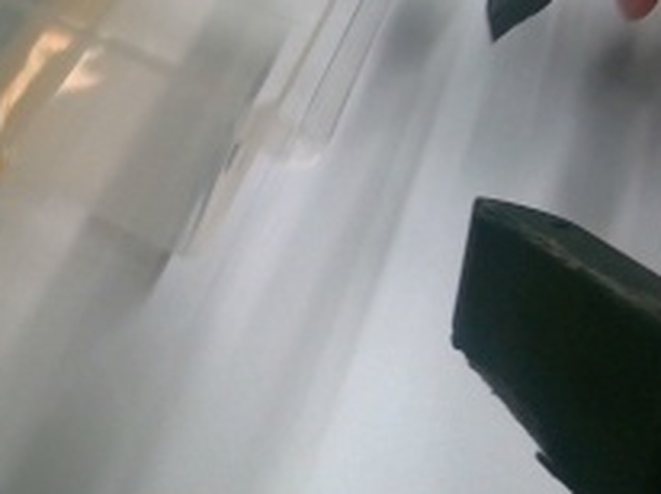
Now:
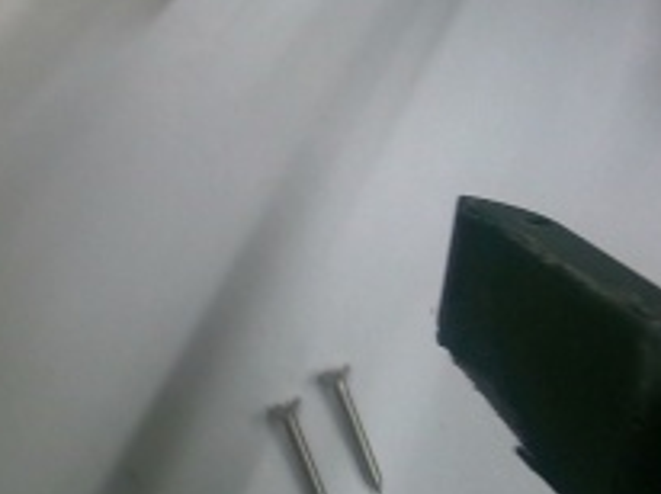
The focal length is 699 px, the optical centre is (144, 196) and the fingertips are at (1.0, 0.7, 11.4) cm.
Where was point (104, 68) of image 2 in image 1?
[109, 353]
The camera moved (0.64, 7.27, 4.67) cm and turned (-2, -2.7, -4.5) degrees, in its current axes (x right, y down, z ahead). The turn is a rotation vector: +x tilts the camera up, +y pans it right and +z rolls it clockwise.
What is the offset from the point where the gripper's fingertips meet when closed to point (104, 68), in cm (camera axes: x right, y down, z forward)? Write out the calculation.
In image 1: (109, 353)
Lens distortion: small
Corrected for the turn = (109, 353) rotated by (2, 2.7, 4.5) degrees = (131, 325)
Shift in y = 325 - 68 = 257 px
Pixels from centre = 325 - 196 = 129 px
Depth = (focal length * move down - pixels from centre * move ahead) / shift = (699 * 7.27 - 129 * 4.67) / 257 = (5081.73 - 602.43) / 257 = 4479.3 / 257 = 17.4 cm
Right of the camera = (x - centre x) * depth / focal length = (104 - 144) * 17.4 / 699 = -1.0 cm
Down from the camera = (y - centre y) * depth / focal length = (68 - 196) * 17.4 / 699 = -3.2 cm
Offset = (right, down, depth) - fingertips = (-1.0, -3.2, 17.4) - (1.0, 0.7, 11.4) = (-2.0, -3.9, 6.0) cm
Between the fingers? no
